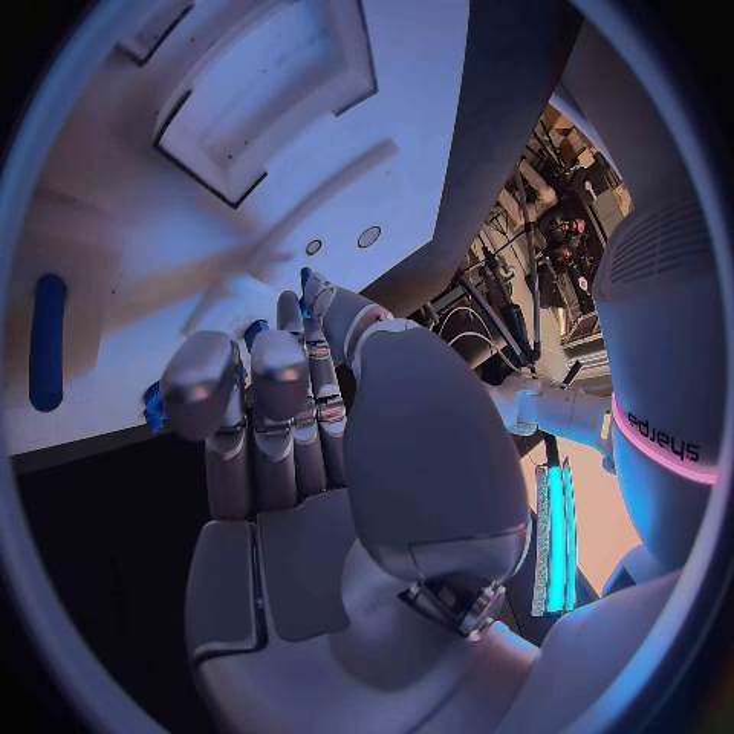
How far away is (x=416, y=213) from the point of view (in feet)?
0.548

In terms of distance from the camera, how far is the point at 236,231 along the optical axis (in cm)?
9.0

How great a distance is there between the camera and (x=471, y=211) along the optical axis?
226 millimetres

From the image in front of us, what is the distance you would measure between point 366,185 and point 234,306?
4.50 inches

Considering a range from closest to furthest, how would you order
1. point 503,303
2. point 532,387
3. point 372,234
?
point 372,234 → point 532,387 → point 503,303

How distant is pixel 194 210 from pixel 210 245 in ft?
0.073

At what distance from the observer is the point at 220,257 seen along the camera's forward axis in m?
0.096

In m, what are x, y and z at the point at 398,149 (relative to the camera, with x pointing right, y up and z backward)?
(0.022, 0.102, -0.094)

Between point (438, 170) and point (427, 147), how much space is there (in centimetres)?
3.0

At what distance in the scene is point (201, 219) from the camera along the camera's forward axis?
70 mm

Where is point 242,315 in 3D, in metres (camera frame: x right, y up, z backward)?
(-0.096, 0.033, -0.150)

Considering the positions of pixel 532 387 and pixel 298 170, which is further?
pixel 532 387

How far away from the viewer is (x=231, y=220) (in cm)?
8.3

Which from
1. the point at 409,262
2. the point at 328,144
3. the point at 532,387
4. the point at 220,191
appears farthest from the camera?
the point at 532,387

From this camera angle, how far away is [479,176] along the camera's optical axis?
0.160 metres

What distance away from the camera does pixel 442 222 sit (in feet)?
0.718

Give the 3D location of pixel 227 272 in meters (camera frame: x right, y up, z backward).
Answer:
(-0.083, 0.047, -0.108)

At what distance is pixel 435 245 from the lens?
0.887ft

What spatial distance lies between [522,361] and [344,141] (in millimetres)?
770

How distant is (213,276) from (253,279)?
0.029m

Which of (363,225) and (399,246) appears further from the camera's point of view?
(399,246)

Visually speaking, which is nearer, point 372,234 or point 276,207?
point 276,207

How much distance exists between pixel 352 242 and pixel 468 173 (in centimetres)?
13.1
